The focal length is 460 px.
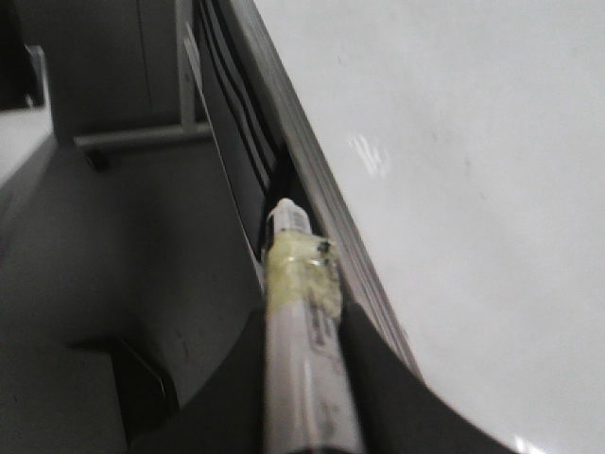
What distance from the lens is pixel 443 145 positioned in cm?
25.6

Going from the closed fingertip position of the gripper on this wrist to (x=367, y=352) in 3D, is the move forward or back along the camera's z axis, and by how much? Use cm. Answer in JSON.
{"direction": "back", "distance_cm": 2.9}

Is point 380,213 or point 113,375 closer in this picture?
point 380,213

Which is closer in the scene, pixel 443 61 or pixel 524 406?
pixel 524 406

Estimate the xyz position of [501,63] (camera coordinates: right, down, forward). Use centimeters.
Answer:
(10.5, -8.2, 25.1)

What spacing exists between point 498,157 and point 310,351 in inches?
7.47

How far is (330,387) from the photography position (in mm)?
80

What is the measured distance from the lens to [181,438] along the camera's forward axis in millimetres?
64

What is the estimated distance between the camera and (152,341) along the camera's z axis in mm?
1048

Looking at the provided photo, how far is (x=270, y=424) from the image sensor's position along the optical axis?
75mm

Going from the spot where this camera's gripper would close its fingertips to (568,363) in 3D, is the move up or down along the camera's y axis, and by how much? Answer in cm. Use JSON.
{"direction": "down", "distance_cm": 3.2}

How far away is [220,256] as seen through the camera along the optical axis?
117.4 centimetres

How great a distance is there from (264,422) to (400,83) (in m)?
0.24

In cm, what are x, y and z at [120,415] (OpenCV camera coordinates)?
(-30.3, 32.3, 76.1)

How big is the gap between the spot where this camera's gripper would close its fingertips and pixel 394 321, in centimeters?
13.8

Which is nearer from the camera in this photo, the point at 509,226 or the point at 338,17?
the point at 509,226

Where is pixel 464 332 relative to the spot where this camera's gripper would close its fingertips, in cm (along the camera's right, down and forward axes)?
(7.6, 2.4, 10.9)

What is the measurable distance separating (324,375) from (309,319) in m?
0.01

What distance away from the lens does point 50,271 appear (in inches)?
43.55

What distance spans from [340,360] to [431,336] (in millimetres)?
161

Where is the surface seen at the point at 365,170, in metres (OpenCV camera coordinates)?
(0.035, -0.028, 0.277)

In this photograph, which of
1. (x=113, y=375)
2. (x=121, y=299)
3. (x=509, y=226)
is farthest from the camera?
(x=121, y=299)

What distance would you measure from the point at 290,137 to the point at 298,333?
232 mm

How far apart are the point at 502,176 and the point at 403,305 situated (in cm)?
8.3

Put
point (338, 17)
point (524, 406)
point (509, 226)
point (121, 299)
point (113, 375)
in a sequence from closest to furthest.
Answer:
1. point (524, 406)
2. point (509, 226)
3. point (338, 17)
4. point (113, 375)
5. point (121, 299)

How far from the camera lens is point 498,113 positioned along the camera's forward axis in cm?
24.4

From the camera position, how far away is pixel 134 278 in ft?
3.69
